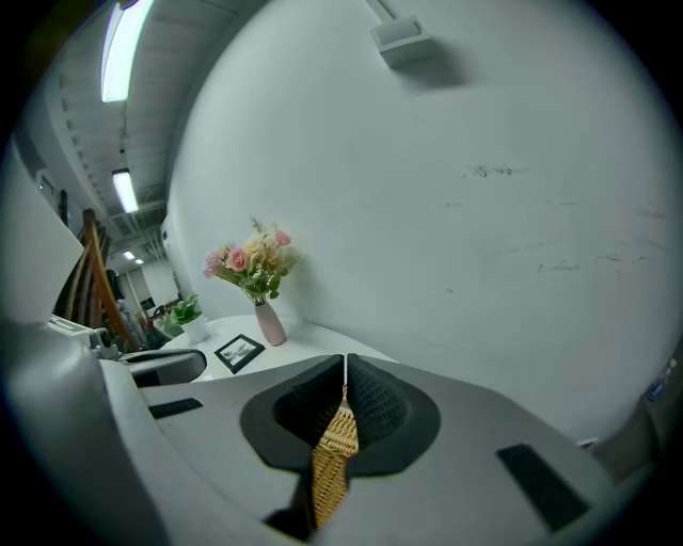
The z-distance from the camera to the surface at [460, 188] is 20 centimetres.
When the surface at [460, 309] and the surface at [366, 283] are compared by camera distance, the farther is the surface at [366, 283].
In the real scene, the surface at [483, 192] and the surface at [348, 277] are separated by 31 centimetres, point to point.
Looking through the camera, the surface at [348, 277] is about 37 centimetres away.
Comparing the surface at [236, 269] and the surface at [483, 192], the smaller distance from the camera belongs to the surface at [483, 192].
